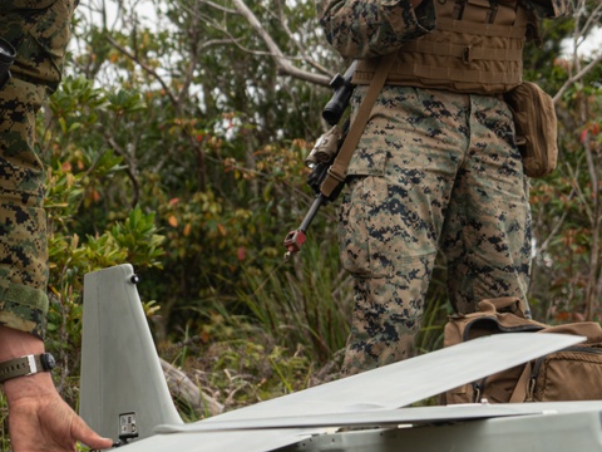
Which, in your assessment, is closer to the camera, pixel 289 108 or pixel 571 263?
pixel 571 263

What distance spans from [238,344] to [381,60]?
279 centimetres

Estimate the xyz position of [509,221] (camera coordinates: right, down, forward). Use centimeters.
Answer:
(68, -2, 418)

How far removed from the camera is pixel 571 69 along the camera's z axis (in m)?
7.17

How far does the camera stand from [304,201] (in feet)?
24.9

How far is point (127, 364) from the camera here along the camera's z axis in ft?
11.5

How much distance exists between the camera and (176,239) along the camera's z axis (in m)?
7.50

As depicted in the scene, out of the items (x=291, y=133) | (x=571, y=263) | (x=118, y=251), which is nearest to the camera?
(x=118, y=251)

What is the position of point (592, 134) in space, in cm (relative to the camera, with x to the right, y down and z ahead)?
(158, -50, 691)

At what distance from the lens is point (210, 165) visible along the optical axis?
8313 mm

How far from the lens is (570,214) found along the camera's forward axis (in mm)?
7391

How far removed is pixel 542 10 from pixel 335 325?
2558 millimetres

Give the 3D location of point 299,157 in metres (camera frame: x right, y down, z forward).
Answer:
(-0.01, -0.40, 7.36)

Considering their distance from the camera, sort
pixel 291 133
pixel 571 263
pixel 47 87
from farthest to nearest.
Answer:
pixel 291 133 → pixel 571 263 → pixel 47 87

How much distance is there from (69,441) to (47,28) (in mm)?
1011

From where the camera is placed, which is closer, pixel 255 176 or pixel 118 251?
pixel 118 251

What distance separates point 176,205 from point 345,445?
5.06 meters

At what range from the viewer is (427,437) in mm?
2484

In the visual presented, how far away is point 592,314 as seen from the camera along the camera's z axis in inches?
264

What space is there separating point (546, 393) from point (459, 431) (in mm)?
870

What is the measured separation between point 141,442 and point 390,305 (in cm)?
138

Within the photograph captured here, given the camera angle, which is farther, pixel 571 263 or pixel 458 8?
pixel 571 263

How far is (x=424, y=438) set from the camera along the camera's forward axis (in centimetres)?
249
